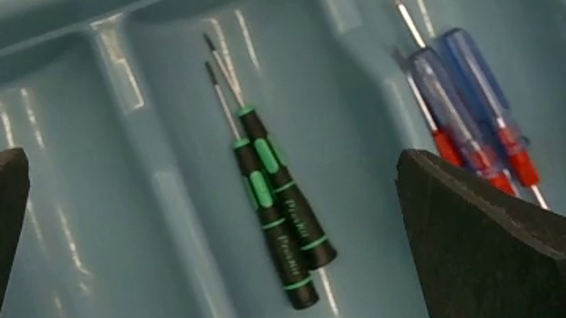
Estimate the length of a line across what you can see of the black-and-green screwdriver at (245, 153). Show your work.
Actual size ~ 14.2 cm
Edge pixels: (211, 67), (307, 308)
Size in pixels = sqrt((307 - 211)**2 + (308 - 67)**2) = 259 px
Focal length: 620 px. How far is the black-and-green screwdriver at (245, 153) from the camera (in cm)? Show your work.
Depth = focal length * actual size / size in pixels = 620 * 14.2 / 259 = 34.0 cm
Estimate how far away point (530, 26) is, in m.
0.355
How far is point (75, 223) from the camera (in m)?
0.330
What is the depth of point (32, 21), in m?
0.282
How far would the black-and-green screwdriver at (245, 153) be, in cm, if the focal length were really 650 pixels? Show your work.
Depth = focal length * actual size / size in pixels = 650 * 14.2 / 259 = 35.6 cm
